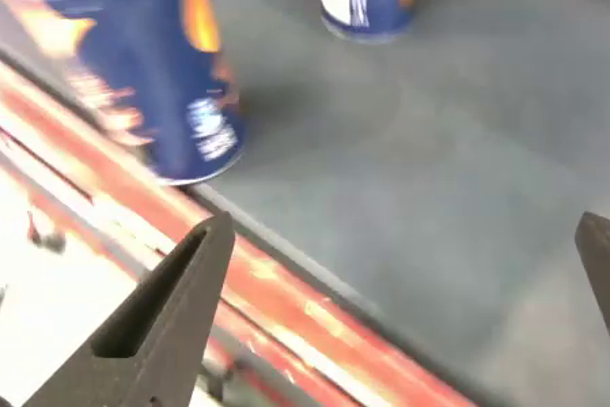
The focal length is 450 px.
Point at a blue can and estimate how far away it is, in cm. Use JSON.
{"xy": [364, 19], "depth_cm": 27.6}
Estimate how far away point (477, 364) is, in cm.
19.4
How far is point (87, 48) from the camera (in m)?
0.16
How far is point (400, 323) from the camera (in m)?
0.20
